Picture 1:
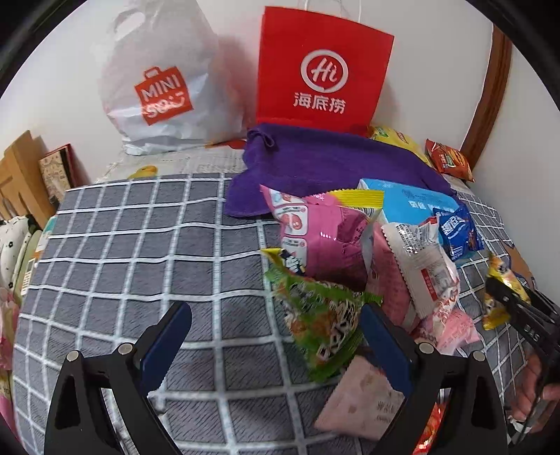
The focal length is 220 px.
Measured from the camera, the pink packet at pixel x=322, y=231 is 135 millimetres away.
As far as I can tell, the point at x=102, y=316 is 129 millimetres from the camera.
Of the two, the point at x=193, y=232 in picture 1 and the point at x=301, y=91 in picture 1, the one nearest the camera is the point at x=193, y=232 in picture 1.
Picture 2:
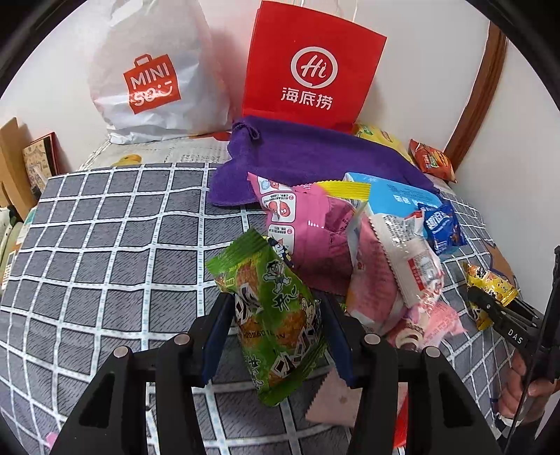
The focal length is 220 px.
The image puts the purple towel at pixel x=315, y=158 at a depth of 330 millimetres.
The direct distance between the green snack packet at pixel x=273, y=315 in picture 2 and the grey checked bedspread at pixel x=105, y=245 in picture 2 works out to 171 millimetres.
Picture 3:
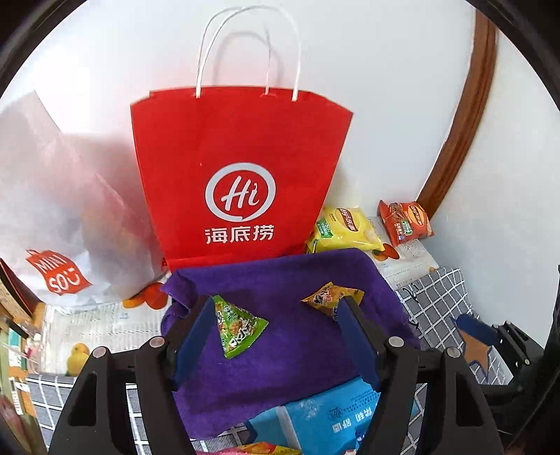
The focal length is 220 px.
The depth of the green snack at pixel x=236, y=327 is 241 millimetres.
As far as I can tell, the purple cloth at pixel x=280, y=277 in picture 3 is 344 millimetres from the camera.
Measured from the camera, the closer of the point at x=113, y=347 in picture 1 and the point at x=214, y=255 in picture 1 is the point at x=113, y=347 in picture 1.
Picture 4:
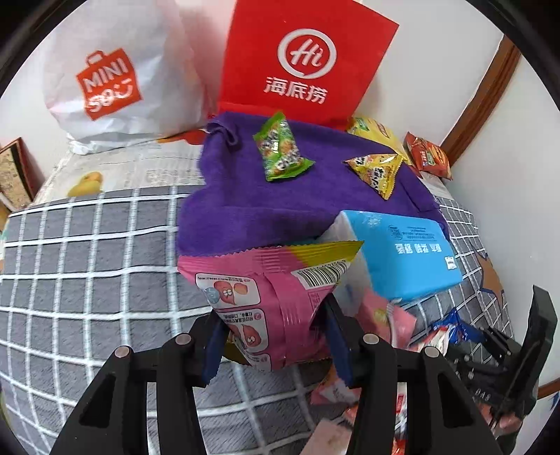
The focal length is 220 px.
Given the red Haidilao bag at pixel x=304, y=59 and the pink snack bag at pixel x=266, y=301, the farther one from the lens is the red Haidilao bag.
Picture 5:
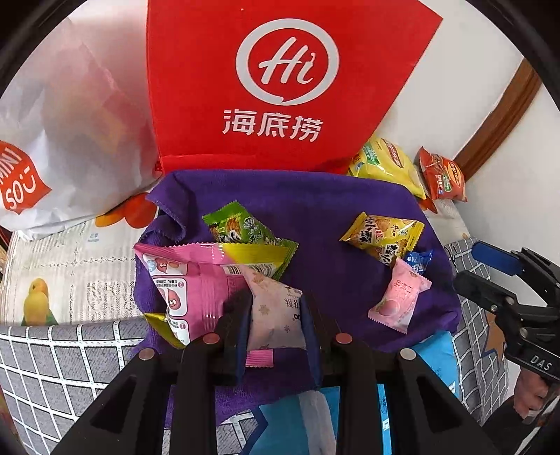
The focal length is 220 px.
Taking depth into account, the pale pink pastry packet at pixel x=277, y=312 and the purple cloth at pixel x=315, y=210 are 160 millimetres apart.
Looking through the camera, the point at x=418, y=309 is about 209 millimetres away.
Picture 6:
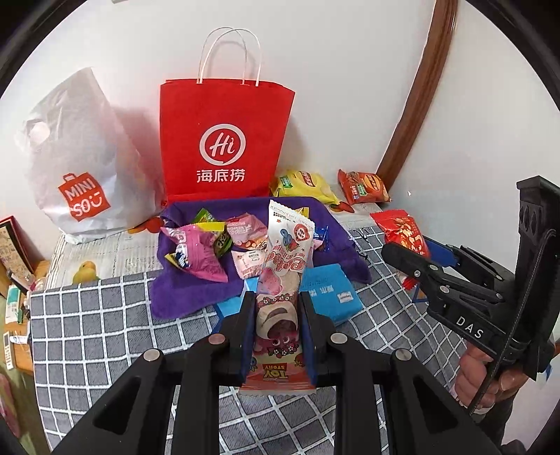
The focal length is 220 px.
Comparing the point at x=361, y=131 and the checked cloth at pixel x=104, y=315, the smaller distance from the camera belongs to the checked cloth at pixel x=104, y=315.
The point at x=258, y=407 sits 208 millimetres from the camera.
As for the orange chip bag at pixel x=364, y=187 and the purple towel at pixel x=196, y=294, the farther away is the orange chip bag.
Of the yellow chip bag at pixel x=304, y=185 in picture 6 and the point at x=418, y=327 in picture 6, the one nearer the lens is the point at x=418, y=327 in picture 6.
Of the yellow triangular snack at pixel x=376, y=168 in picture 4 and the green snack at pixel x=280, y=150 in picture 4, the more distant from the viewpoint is the yellow triangular snack.
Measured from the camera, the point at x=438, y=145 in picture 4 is 501 millimetres away.
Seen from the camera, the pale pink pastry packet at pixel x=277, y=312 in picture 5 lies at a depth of 110 millimetres.
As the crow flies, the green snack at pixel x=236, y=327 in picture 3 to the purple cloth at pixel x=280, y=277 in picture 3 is 125 millimetres.
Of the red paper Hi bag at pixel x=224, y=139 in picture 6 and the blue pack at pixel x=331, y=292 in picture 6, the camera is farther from the red paper Hi bag.
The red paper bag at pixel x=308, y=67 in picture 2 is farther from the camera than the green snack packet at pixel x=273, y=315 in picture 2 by 182 millimetres.
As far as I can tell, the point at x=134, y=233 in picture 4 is 168 millimetres from the camera.
